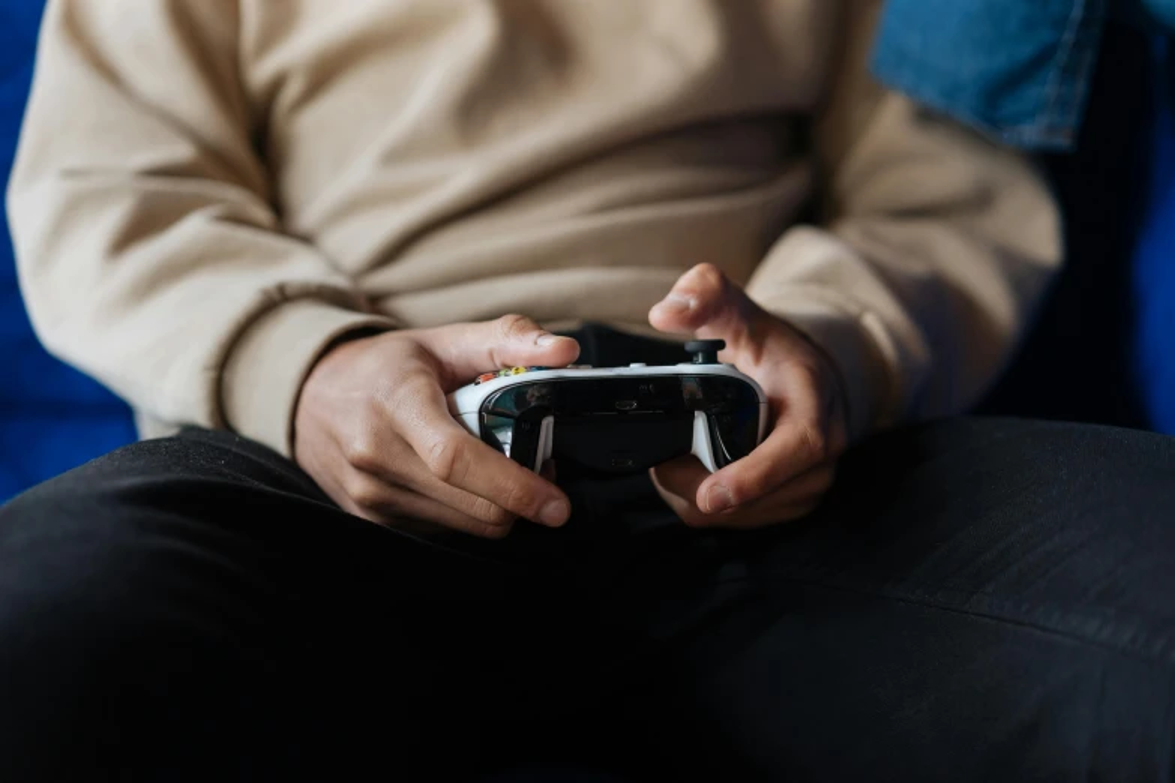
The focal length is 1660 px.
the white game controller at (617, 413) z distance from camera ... 79.1 centimeters.
